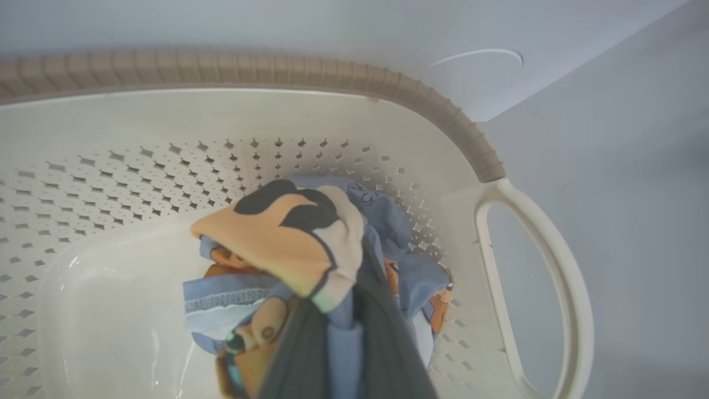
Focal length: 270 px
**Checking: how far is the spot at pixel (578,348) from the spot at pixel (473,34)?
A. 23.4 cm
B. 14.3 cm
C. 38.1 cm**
B

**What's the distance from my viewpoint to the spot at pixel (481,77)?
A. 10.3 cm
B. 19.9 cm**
B

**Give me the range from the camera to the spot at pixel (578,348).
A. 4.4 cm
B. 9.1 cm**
B

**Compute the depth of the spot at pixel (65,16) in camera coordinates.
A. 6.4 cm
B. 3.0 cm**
A

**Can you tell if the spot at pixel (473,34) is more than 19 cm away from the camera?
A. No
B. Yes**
A

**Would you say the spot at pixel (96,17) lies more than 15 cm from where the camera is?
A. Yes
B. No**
B

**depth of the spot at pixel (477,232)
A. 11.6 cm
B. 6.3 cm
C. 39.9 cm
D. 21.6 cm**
A

